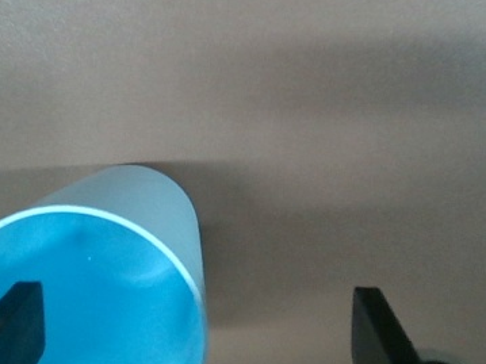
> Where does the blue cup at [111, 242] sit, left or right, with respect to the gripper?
Left
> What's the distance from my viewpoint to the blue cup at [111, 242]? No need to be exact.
Approx. 229 mm
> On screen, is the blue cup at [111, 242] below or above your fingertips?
Above
